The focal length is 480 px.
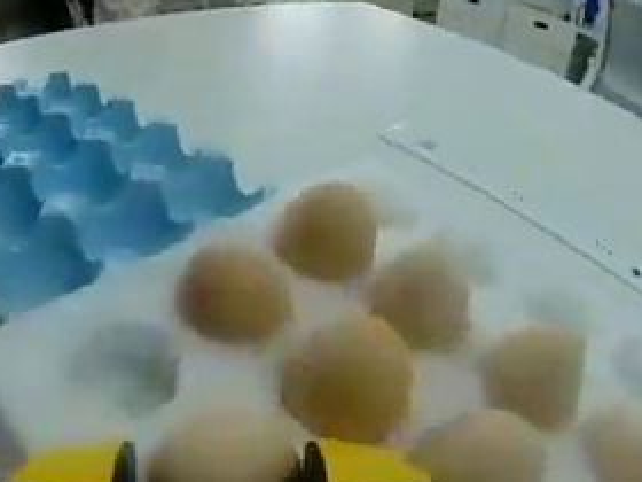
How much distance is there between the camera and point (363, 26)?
746mm

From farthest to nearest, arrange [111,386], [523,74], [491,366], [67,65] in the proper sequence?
[523,74] → [67,65] → [491,366] → [111,386]

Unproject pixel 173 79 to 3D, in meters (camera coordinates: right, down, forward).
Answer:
(-0.136, -0.153, 0.420)

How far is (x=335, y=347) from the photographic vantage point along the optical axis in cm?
14.8

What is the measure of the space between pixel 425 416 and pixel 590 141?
499mm

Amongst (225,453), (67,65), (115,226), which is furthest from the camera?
(67,65)

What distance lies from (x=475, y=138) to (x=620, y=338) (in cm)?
26.9

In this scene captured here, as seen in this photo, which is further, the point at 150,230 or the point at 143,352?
the point at 150,230

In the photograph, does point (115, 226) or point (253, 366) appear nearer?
point (253, 366)

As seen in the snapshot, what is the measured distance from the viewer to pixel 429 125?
430 mm

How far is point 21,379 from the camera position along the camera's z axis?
0.12 m

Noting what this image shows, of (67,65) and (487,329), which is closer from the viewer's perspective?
(487,329)

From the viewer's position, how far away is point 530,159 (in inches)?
16.35

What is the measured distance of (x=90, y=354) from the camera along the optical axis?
138mm

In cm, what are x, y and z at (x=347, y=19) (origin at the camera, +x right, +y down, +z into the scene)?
(5.9, -37.7, 77.0)

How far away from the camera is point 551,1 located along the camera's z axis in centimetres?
208.0

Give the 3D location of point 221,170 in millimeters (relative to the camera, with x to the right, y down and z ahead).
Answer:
(-52, -37, 246)

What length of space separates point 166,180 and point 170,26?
0.46m

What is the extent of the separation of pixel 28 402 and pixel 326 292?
0.11 meters

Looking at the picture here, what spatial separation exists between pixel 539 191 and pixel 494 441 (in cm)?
28.5

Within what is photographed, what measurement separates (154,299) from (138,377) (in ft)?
0.11

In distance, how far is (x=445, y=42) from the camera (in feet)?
2.48

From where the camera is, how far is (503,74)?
2.156 feet
